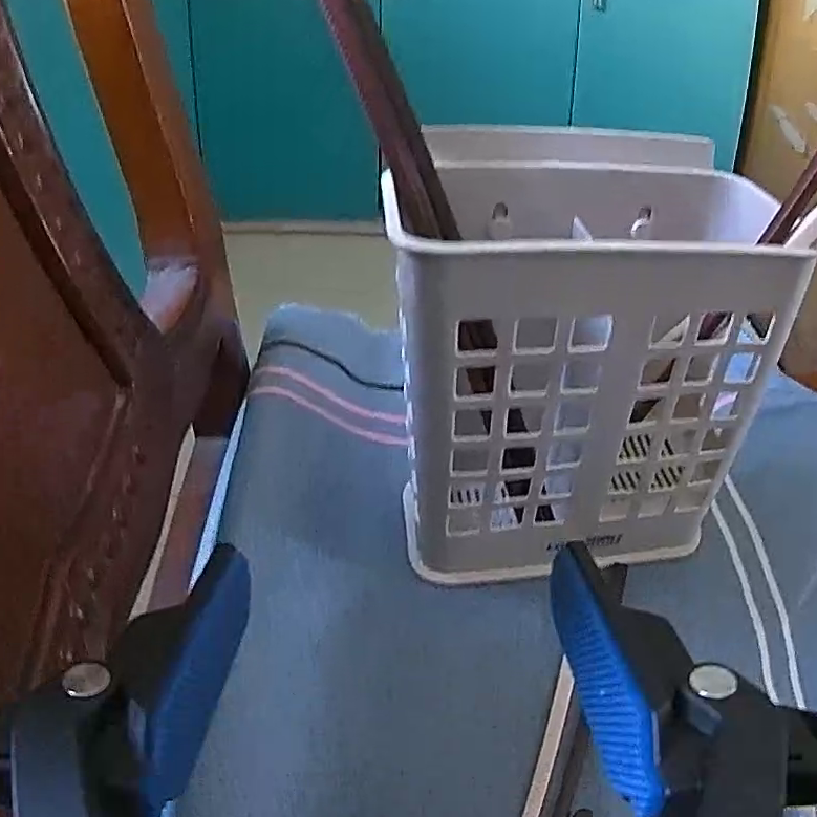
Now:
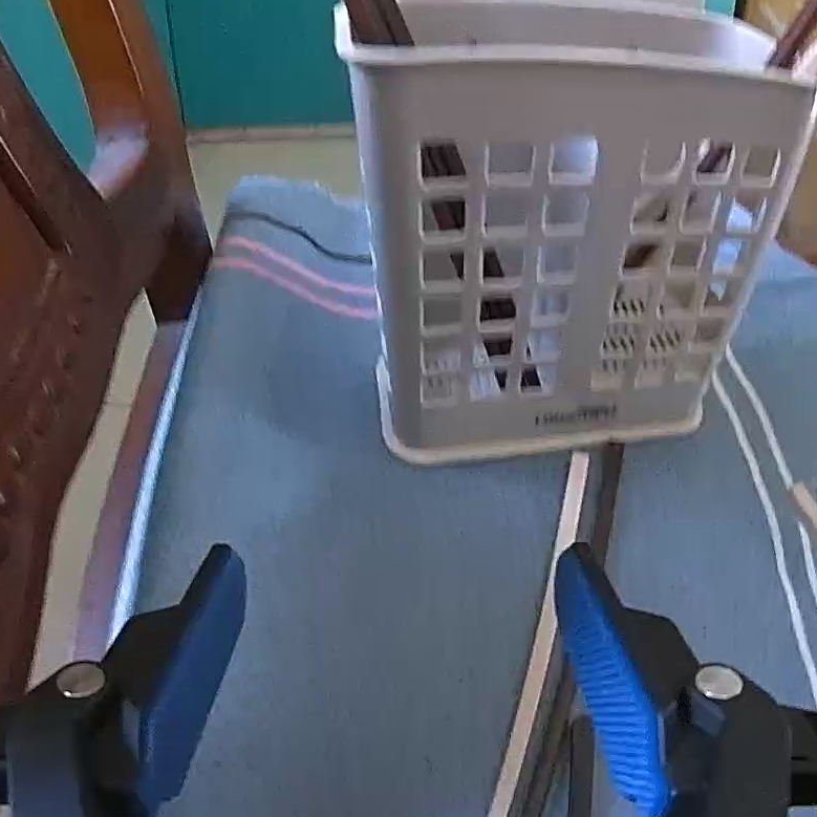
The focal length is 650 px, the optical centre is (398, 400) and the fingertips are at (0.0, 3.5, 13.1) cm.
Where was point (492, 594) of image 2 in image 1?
[505, 703]
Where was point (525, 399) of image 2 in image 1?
[540, 530]
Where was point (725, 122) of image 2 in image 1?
[724, 293]
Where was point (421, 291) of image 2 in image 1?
[451, 442]
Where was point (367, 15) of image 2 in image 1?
[414, 196]
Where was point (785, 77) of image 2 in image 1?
[780, 249]
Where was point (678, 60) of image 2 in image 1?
[684, 244]
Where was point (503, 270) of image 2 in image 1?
[526, 425]
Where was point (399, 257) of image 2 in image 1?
[433, 412]
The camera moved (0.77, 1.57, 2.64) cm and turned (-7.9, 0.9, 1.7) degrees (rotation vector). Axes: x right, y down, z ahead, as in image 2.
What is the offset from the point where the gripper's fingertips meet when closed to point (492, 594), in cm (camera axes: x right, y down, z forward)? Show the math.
Same point in image 1: (505, 703)
Lens distortion: too large to triangulate
Estimated depth ≈ 20.1 cm
Right of the camera ≈ 3.0 cm
Down from the camera ≈ 6.2 cm
Offset = (right, down, depth) - fingertips = (3.0, 6.2, 20.1) - (0.0, 3.5, 13.1) = (3.0, 2.7, 7.0) cm
Would the fingertips close on that exact spot? no
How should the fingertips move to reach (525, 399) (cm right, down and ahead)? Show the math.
Same point in image 1: (540, 530)
Lens distortion: too large to triangulate
Estimated depth ≈ 22.4 cm
Right of the camera = (x - centre x) × depth / focal length = (525 - 398) × 22.4 / 650 = 4.4 cm
Down from the camera = (y - centre y) × depth / focal length = (399 - 400) × 22.4 / 650 = 0.0 cm
Offset = (right, down, depth) - fingertips = (4.4, 0.0, 22.4) - (0.0, 3.5, 13.1) = (4.4, -3.5, 9.3) cm
Would the fingertips close on that exact spot? no
